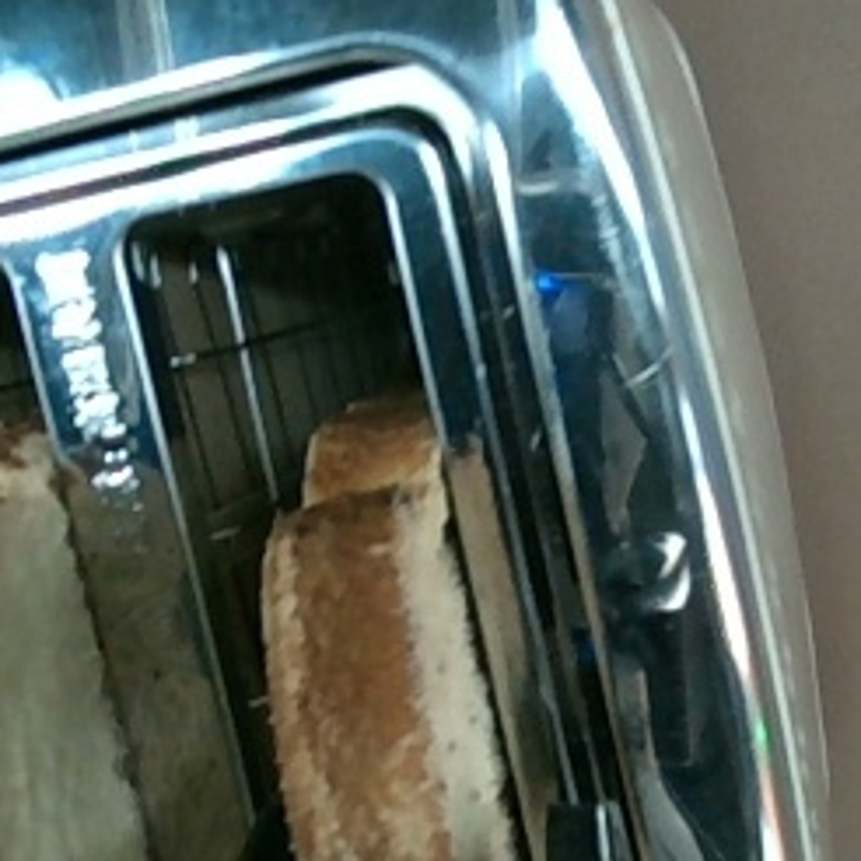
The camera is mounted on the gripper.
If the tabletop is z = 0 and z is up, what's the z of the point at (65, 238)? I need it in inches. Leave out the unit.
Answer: 7.2
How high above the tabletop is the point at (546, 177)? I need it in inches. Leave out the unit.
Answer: 7.0
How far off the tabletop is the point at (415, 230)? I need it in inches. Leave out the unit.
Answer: 7.1
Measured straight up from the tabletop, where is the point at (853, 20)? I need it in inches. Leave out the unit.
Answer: 0.0
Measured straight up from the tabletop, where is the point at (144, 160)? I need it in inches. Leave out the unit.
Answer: 7.2
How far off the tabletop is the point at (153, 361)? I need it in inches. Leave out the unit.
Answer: 7.0
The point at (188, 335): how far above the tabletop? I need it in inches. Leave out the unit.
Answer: 6.8
